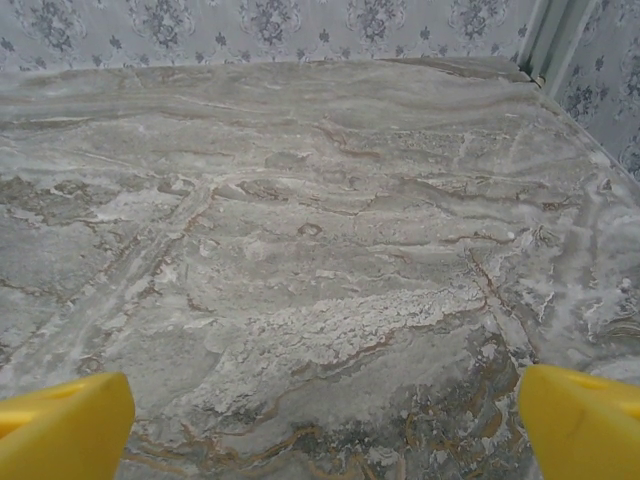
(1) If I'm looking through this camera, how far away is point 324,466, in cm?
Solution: 15.2 centimeters
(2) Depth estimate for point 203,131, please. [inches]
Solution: 12.8 inches
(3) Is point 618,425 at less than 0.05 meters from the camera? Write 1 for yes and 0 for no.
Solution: 0
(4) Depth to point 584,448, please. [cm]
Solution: 7.3 centimeters
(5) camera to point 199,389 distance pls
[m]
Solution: 0.174 meters
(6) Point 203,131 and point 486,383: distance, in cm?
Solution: 27.8 centimeters
